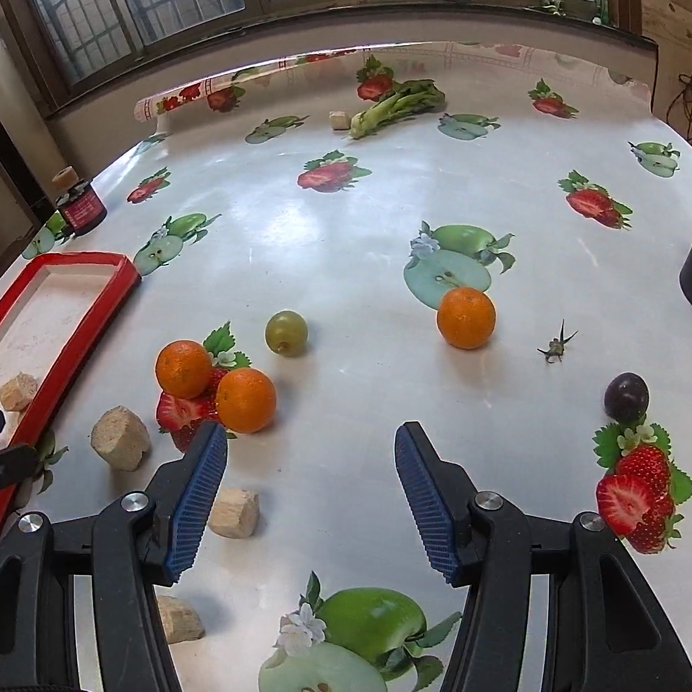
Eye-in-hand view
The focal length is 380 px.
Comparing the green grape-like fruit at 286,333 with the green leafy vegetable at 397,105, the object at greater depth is the green leafy vegetable.
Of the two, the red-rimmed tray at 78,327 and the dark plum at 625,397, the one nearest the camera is the dark plum.
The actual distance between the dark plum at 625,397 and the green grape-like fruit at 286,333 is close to 19 cm.
